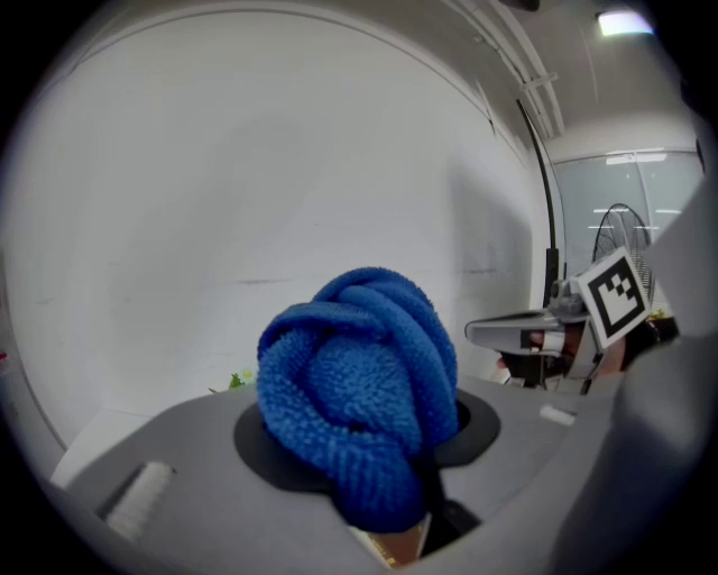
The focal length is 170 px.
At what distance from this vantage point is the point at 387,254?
424 millimetres

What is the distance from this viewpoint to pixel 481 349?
2.444 ft

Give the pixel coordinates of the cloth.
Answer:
(360, 386)

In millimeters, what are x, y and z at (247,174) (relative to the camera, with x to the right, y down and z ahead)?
(-226, -221, 261)

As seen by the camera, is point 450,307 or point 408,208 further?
point 450,307

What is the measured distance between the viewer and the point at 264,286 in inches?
11.95

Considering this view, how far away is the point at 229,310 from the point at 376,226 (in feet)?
1.22

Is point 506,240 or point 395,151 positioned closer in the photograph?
point 395,151

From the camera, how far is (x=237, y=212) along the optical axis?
0.868ft

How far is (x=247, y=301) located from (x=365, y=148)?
1.490 ft

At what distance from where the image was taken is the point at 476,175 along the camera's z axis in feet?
1.96

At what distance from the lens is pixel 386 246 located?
420 mm

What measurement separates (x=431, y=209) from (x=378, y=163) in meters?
0.21

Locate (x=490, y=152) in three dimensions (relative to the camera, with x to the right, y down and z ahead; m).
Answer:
(0.746, -0.772, 0.674)

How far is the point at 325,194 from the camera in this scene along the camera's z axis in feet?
1.11

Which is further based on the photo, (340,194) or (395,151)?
(395,151)

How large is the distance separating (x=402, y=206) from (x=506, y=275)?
83.1cm

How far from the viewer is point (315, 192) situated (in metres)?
0.33
